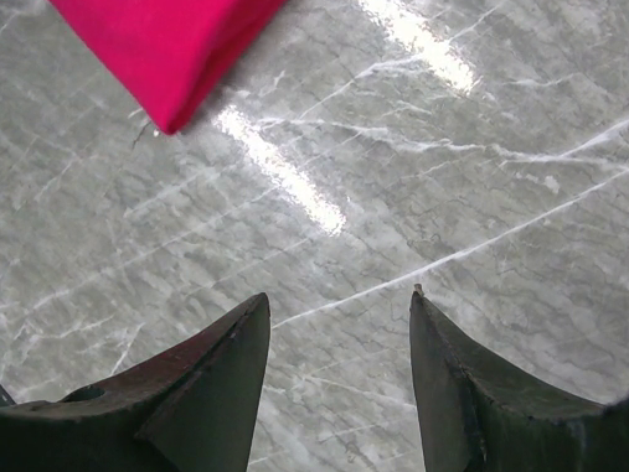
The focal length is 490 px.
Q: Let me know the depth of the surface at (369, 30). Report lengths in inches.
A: About 9.9 in.
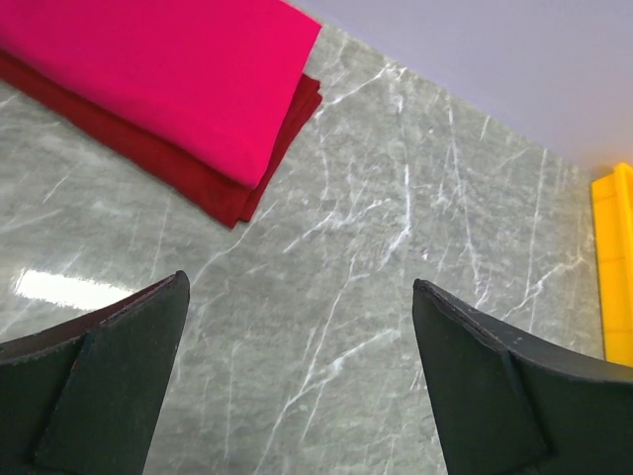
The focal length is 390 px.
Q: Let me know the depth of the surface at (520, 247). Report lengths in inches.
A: About 23.5 in.
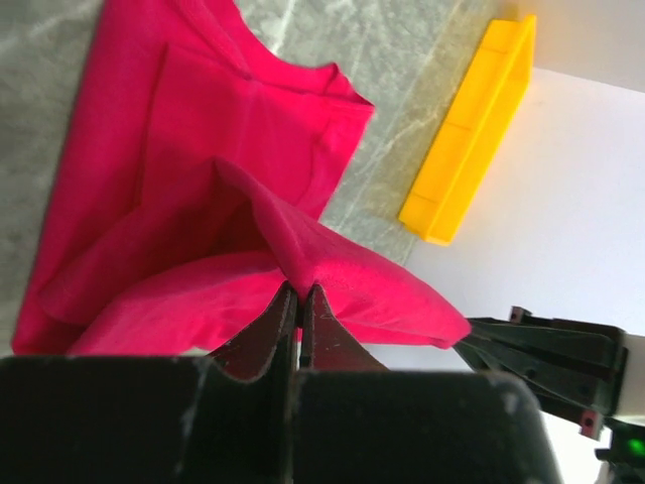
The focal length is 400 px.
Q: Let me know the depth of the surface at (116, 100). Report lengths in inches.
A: About 7.6 in.
